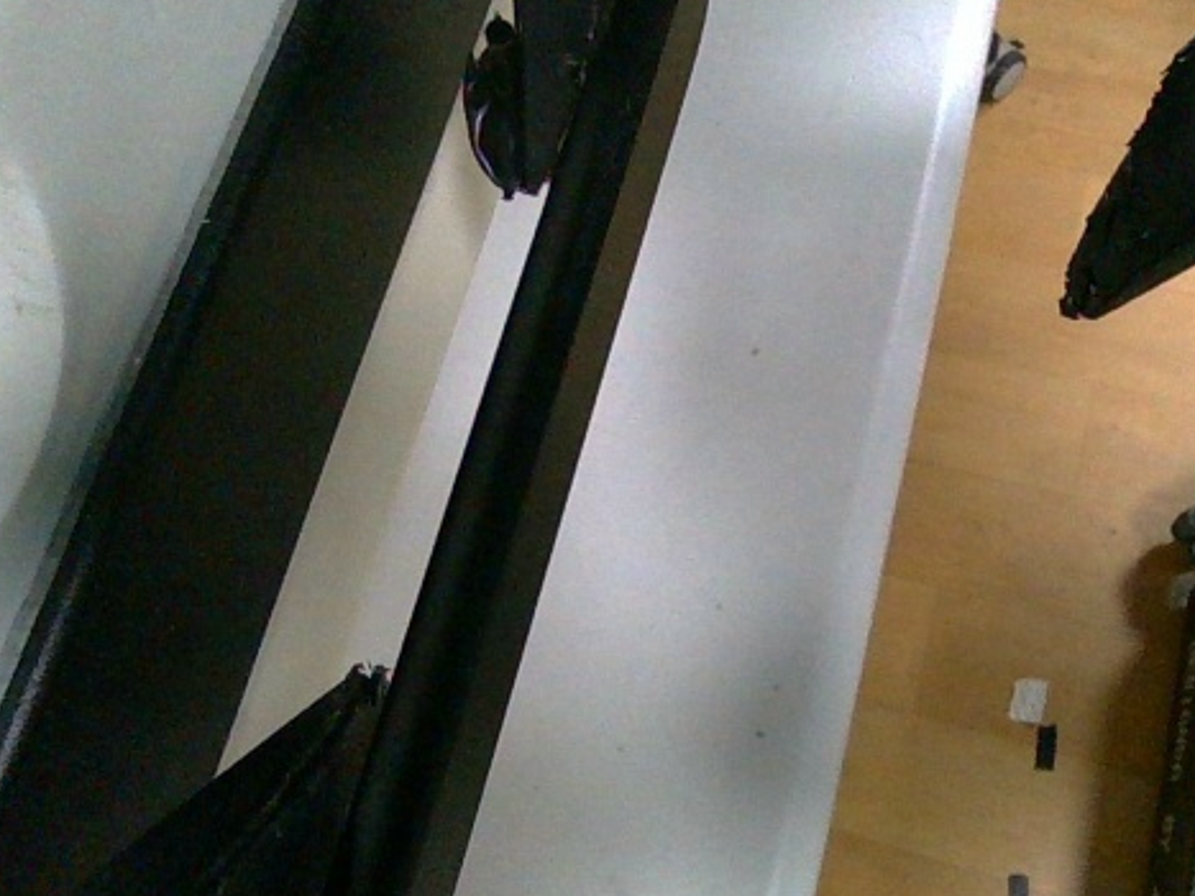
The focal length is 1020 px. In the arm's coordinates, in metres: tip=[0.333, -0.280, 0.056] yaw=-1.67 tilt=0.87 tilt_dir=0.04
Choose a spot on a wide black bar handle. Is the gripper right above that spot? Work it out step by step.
Wide black bar handle: at (520, 533)
Going straight down, the gripper lands at: (827, 764)
Error right in the image ≈ -0.023 m
Error up in the image ≈ 0.012 m
Image right, in the arm's axes = (cos(yaw), sin(yaw)) = (cos(-1.67), sin(-1.67)) = (-0.099, -0.995)
Image up, in the arm's axes = (-sin(yaw), cos(yaw)) = (0.995, -0.099)
Move = error right × image right + error up × image up = -0.023 × (-0.099, -0.995) + 0.012 × (0.995, -0.099) = (0.014, 0.022) m
Target = tip + move = (0.333, -0.280) + (0.014, 0.022) = (0.347, -0.258) m
Distance to move = √(0.014² + 0.022²) = 0.026 m
Lined up (within 0.02 m)? 0.026 ≥ 0.02, so no
